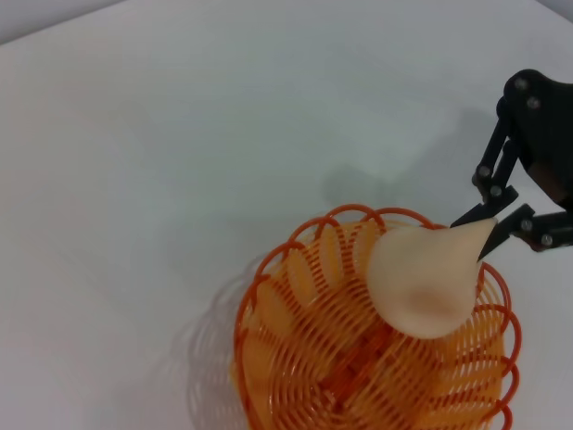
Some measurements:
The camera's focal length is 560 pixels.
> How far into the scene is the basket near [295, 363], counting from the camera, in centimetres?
28.1 centimetres
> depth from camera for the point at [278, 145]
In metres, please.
0.409 metres
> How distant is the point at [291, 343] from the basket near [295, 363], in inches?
0.4 inches
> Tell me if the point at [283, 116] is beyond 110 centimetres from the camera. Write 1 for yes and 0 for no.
0
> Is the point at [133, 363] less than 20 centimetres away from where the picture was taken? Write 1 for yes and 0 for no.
0
